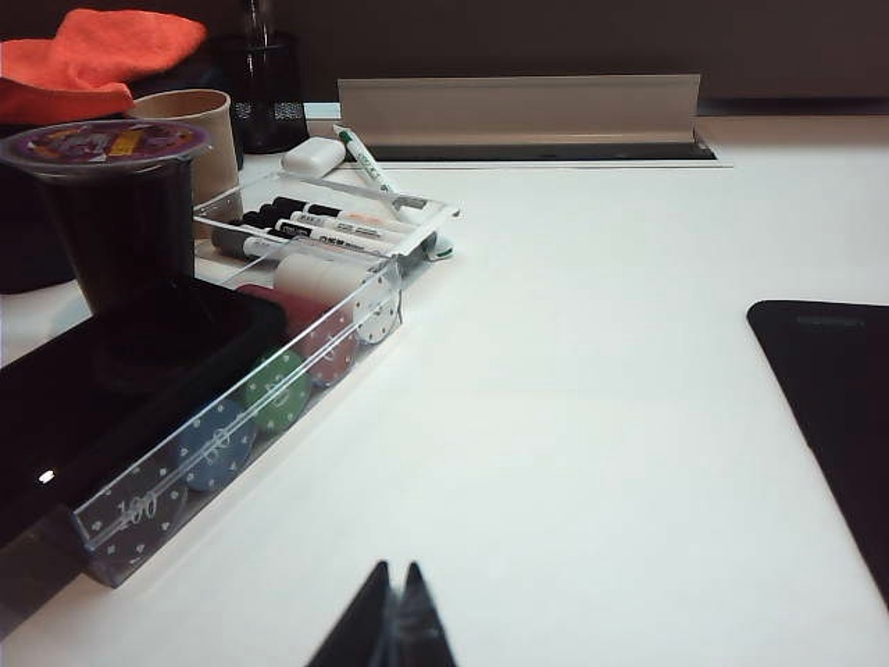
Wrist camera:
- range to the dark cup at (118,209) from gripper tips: 0.26 m
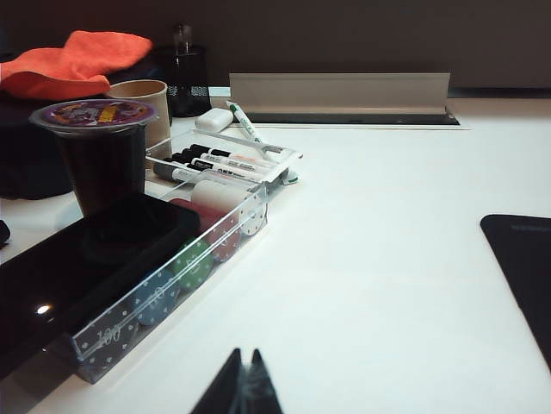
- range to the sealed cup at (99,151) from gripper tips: 0.25 m
